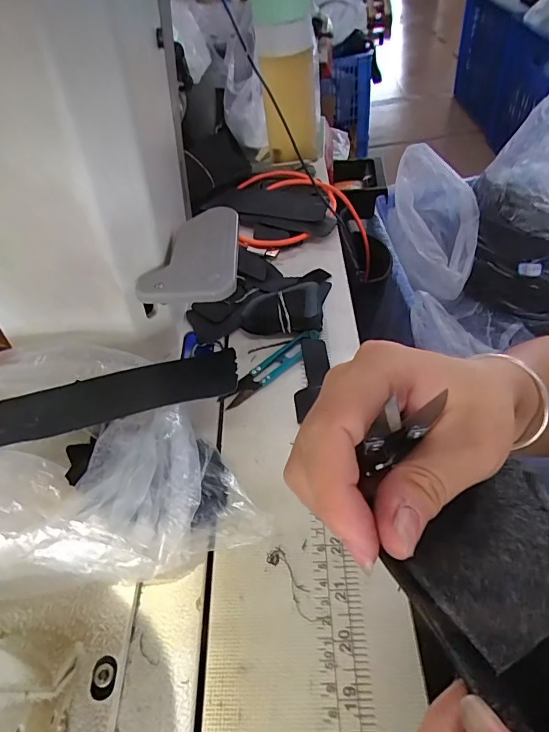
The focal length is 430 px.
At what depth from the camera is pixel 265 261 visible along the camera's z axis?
451 mm

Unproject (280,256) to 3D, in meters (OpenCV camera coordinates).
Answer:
(0.007, -0.118, 0.463)

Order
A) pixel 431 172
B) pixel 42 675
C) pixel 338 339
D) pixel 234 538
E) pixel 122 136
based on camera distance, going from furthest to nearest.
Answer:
pixel 431 172, pixel 338 339, pixel 234 538, pixel 122 136, pixel 42 675

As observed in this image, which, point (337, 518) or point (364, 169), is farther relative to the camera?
point (364, 169)

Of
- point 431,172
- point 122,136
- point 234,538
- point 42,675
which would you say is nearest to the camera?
point 42,675

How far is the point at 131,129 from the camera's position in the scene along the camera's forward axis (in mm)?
247

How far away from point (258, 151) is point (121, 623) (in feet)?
2.086

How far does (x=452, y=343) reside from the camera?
0.538 meters

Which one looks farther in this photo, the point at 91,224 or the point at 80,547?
the point at 91,224

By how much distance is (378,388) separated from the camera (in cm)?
14.4

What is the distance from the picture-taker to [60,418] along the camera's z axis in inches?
11.27

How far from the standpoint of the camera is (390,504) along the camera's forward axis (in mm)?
131

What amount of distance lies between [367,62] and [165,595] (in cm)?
147.7

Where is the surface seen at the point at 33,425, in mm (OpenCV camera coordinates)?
(-161, 39, 286)

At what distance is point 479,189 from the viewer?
720 mm

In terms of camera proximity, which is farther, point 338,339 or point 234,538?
point 338,339

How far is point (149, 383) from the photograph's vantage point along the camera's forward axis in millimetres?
307

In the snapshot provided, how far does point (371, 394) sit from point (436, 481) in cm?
3.5

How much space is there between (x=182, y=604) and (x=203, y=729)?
0.059 meters

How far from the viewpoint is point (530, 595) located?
128 mm

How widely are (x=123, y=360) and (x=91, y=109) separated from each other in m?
0.163

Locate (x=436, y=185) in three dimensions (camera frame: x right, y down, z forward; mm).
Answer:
(272, -302, 717)

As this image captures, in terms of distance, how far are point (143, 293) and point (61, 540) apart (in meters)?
0.161
